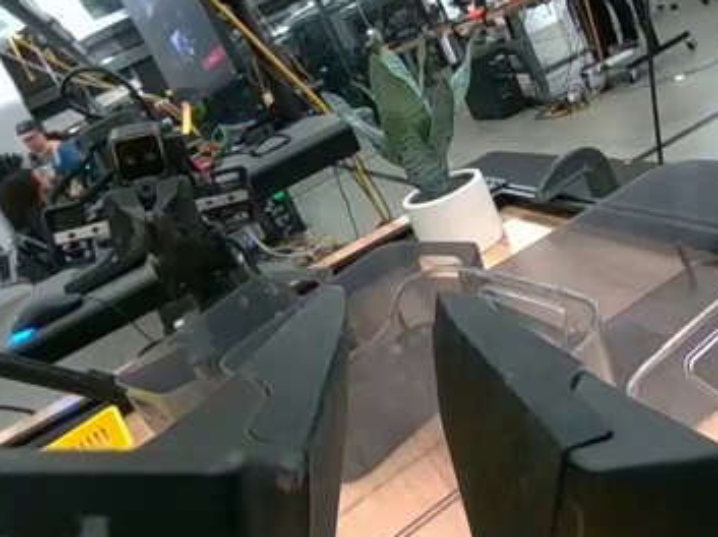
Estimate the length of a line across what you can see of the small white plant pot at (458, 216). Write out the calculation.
Real size ≈ 8.9 cm
Edges: (418, 235), (494, 201)
Apparent size = √((494 - 418)² + (235 - 201)²) = 83 px
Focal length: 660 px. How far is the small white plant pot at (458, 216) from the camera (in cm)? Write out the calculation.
Depth = focal length · real size / apparent size = 660 · 8.9 / 83 = 70.8 cm
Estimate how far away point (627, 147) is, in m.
3.148
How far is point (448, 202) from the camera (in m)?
0.690
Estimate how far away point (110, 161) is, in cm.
61.1
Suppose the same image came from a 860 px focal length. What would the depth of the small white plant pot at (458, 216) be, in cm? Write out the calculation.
Depth = focal length · real size / apparent size = 860 · 8.9 / 83 = 92.2 cm
